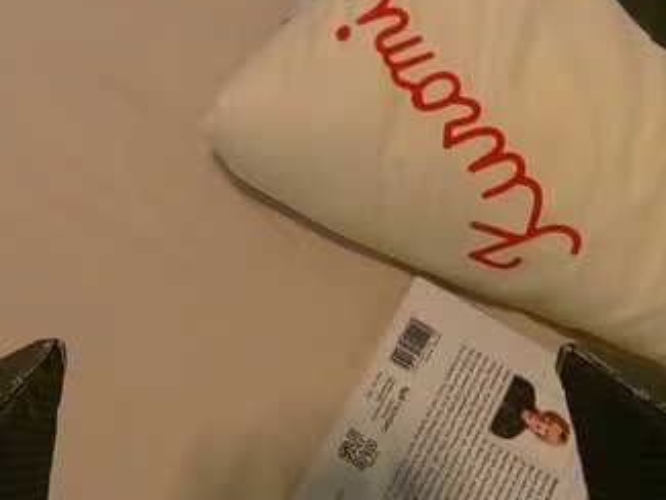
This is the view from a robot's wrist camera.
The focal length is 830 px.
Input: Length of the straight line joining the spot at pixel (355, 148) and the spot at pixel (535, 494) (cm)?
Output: 16.8 cm.
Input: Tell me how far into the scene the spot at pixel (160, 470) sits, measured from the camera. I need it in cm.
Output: 36.3 cm.
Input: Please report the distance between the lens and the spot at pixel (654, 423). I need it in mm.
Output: 93 mm.
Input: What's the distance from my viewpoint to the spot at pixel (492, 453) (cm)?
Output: 37.2 cm.
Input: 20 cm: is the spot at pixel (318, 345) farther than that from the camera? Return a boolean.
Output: True
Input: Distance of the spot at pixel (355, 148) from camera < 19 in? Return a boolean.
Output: True
